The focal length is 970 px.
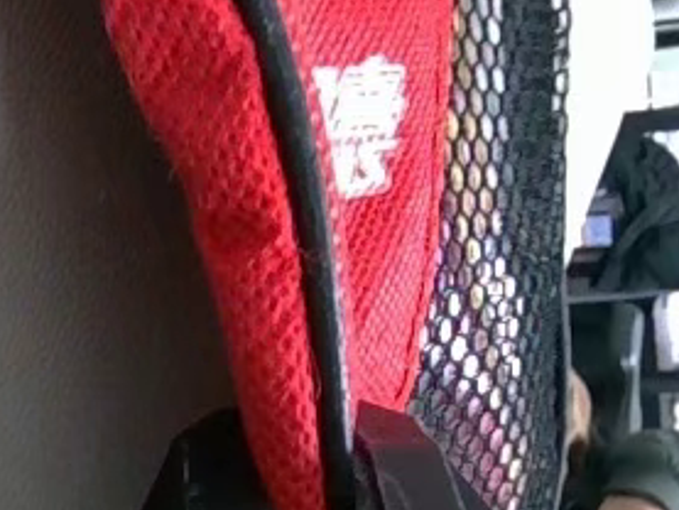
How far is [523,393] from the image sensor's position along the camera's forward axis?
175mm

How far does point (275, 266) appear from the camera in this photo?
7.0 cm

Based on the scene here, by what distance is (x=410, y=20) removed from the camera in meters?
0.134

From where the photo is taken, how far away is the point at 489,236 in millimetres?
161

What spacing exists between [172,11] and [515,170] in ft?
0.375

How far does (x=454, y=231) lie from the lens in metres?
0.150

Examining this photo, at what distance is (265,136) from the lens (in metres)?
0.068

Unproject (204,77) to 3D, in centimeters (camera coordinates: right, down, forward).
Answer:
(-0.9, -1.2, 6.7)

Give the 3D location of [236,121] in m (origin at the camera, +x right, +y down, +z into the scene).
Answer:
(-0.007, -0.009, 0.067)

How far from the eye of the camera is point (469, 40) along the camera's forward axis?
0.153 meters

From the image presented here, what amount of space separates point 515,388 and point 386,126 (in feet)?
0.210

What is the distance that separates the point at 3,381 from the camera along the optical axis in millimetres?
90

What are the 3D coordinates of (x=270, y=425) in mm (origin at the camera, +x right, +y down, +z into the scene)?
(-5, 13, 71)

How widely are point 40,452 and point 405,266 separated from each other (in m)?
0.057

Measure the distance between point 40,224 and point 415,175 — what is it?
57mm

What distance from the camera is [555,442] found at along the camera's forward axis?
196mm
